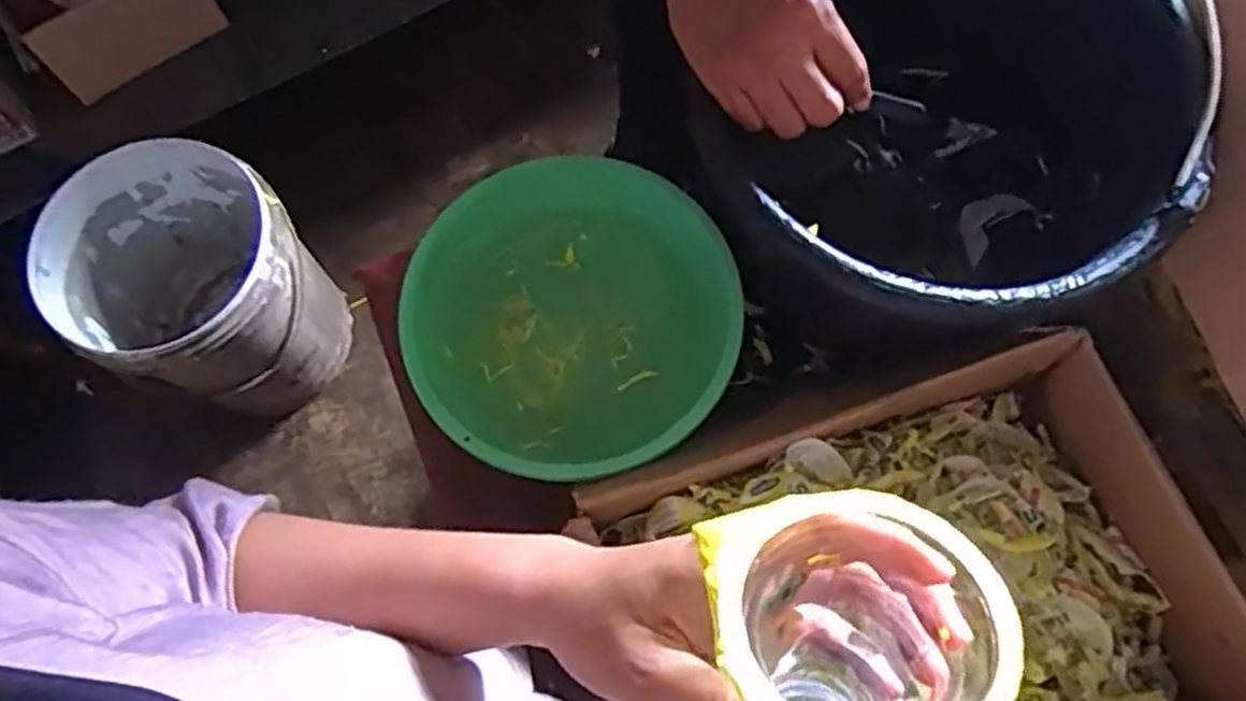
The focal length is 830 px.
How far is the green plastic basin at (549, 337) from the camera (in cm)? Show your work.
Edge pixels: (397, 318), (743, 318)
Real size ≈ 25.3 cm
Size in the image = 743 - 397 = 346 px
Distance = focal length * real size / size in the image = 830 * 25.3 / 346 = 60.7 cm
